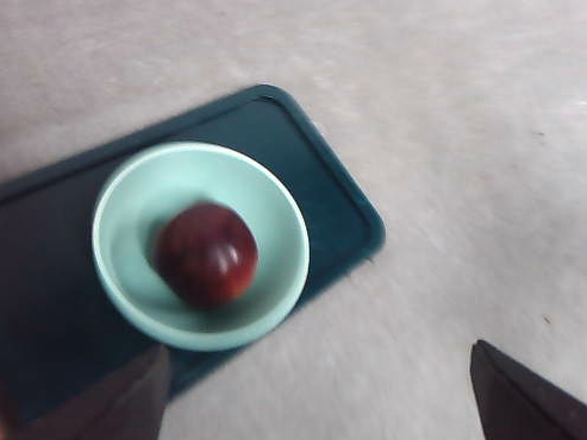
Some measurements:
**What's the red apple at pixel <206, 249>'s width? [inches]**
2.3 inches

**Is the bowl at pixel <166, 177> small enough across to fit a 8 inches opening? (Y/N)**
Y

